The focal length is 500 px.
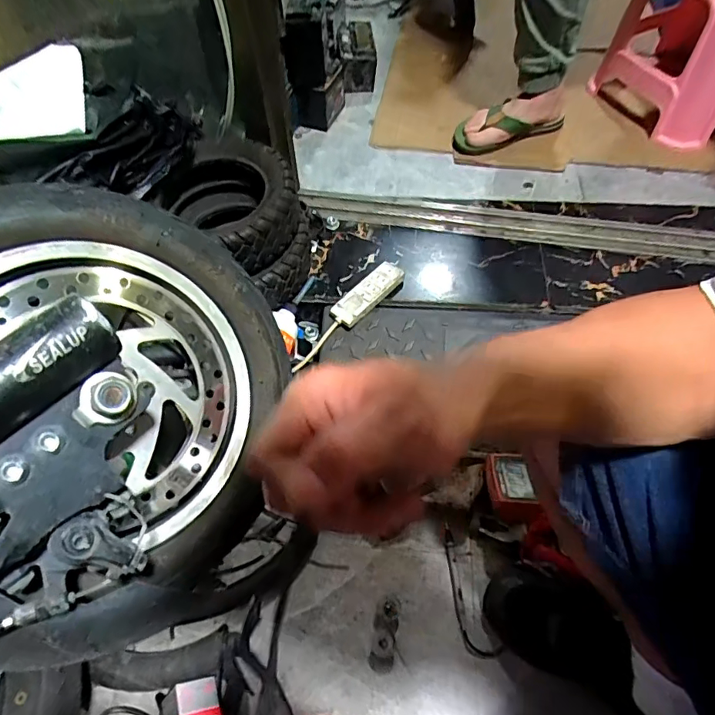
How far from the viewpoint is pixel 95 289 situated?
26.8 cm

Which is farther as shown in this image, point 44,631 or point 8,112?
point 8,112

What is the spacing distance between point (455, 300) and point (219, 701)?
673mm

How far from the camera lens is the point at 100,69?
2.453 feet

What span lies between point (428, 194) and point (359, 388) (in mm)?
846

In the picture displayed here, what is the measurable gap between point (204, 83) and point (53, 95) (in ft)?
0.73

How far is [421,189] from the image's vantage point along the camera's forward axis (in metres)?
1.01

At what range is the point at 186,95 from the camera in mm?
828

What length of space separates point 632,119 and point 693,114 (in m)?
0.12

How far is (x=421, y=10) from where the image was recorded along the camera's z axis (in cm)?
137.1

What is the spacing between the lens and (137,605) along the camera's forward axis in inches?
10.03

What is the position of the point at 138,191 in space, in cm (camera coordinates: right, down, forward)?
(-32.8, -24.9, 75.2)

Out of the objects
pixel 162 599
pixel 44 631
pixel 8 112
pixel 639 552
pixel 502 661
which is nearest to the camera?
pixel 44 631

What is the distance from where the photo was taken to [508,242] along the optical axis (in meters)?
0.93

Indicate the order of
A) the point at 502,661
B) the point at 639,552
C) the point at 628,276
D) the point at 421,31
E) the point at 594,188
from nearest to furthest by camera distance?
the point at 639,552
the point at 502,661
the point at 628,276
the point at 594,188
the point at 421,31

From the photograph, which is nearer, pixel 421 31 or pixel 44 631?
pixel 44 631

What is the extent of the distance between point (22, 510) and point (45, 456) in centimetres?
2.3

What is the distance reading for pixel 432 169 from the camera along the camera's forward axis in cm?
104.4

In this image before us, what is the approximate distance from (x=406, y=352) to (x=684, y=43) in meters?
1.25

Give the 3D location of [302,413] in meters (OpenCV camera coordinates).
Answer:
(-0.026, 0.026, 0.237)

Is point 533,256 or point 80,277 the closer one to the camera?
point 80,277

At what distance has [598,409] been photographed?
0.32 meters

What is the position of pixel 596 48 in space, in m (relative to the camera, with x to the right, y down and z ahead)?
(0.545, -0.705, 1.143)
